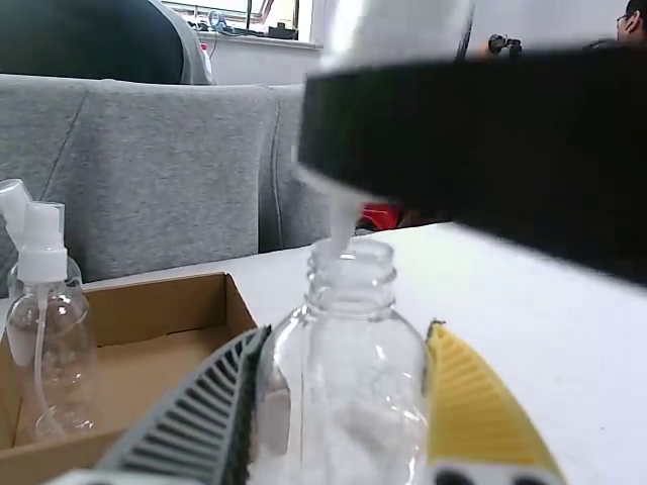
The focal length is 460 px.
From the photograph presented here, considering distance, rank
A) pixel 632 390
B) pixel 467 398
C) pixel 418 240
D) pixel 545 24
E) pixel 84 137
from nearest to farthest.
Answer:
pixel 467 398, pixel 632 390, pixel 84 137, pixel 418 240, pixel 545 24

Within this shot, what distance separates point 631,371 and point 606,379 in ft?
0.103

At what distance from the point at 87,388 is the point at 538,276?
18.63 inches

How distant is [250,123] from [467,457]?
1.527ft

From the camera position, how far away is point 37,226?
246 millimetres

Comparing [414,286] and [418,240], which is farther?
[418,240]

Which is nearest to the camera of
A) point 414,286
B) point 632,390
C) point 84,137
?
point 632,390

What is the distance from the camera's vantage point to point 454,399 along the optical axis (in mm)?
91

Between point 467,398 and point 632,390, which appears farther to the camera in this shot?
point 632,390

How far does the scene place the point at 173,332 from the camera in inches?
15.19

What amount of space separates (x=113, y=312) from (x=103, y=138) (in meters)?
0.171

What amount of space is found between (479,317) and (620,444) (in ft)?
0.522

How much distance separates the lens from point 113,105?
1.381 ft

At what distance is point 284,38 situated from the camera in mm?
2481

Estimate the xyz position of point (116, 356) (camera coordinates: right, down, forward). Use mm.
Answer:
(-161, 87, 356)

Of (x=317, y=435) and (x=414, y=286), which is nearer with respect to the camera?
(x=317, y=435)

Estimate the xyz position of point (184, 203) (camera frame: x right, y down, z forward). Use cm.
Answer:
(-14.7, -4.2, 48.0)

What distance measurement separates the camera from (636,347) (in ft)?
1.357

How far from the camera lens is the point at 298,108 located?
0.542 metres

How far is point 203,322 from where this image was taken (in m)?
0.389

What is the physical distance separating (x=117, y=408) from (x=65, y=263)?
11.0 cm

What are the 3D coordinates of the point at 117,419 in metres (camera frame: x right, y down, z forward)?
(-0.135, 0.115, 0.299)

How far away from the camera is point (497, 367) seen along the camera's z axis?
0.375 m
